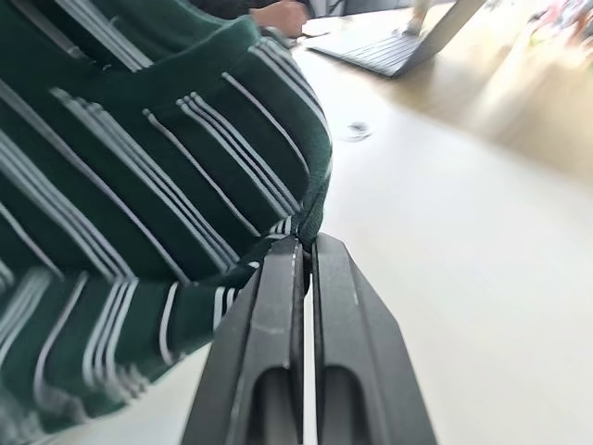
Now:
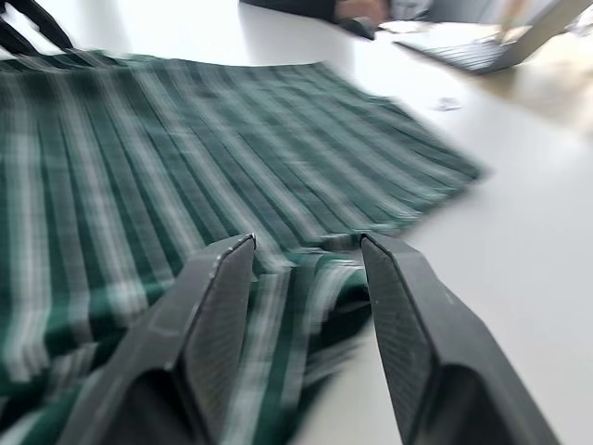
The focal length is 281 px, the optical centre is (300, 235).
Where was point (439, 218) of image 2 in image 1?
hidden
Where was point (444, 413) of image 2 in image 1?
on the gripper
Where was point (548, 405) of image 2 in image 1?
out of view
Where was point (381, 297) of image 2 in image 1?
on the gripper
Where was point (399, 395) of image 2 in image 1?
on the gripper
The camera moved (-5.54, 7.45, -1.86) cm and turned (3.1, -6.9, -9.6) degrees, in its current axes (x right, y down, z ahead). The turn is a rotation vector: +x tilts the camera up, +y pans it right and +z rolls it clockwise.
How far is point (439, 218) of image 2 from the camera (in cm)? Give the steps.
In image 1: hidden, so can't triangulate
Depth by eye: about 21.9 cm
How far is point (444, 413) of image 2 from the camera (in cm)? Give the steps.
In image 1: it moves with the camera, so can't triangulate
Depth by eye: about 5.6 cm
